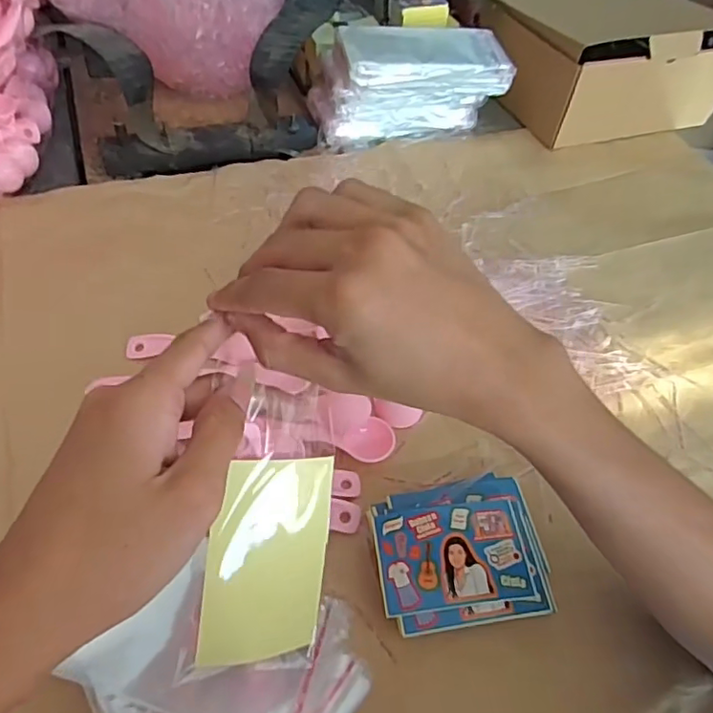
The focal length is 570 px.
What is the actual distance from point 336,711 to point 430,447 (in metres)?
0.191

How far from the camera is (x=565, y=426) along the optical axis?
252 mm

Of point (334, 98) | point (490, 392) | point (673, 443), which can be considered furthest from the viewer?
point (334, 98)

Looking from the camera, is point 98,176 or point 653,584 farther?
point 98,176

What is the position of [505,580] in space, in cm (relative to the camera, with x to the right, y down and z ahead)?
(9.0, 13.5, 34.4)

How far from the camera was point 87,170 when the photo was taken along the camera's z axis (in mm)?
610

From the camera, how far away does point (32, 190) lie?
1.879ft

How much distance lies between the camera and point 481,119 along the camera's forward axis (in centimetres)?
73.5

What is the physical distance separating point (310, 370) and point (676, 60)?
0.669 m

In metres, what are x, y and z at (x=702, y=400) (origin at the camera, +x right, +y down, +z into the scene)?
(0.278, 0.036, 0.459)

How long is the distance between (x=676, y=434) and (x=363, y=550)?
26.1cm

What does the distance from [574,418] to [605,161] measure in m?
0.528

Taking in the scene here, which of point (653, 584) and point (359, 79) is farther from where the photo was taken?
point (359, 79)

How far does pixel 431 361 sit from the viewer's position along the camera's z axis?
0.226m

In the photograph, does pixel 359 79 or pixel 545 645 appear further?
pixel 359 79

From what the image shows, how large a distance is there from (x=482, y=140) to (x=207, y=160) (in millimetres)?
334

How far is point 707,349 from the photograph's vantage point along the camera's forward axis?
0.503 metres

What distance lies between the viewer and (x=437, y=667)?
1.104 feet

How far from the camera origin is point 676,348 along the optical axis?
50.0 cm

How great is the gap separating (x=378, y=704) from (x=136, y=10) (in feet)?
2.155

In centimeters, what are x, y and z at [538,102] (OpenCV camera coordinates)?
(22.3, -31.1, 69.8)

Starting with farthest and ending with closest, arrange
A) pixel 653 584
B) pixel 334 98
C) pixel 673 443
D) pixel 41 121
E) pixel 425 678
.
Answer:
pixel 334 98 > pixel 41 121 > pixel 673 443 > pixel 425 678 > pixel 653 584

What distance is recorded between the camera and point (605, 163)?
2.188ft
